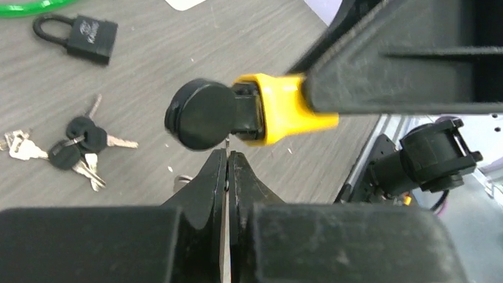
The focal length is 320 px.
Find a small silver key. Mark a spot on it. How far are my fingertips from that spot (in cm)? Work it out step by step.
Where the fingertips would meet: pixel (225, 157), depth: about 14.9 cm
Small silver key: pixel (79, 168), depth: about 31.4 cm
Ahead = object depth - fingertip depth = 31.4 - 14.9 = 16.5 cm
Right of the fingertips: about -14.8 cm
Down from the fingertips: about 3.2 cm
Distance = sqrt(ahead^2 + right^2 + down^2) = sqrt(16.5^2 + (-14.8)^2 + 3.2^2) = 22.4 cm
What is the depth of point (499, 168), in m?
0.691
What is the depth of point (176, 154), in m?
0.377
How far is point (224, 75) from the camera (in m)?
0.480
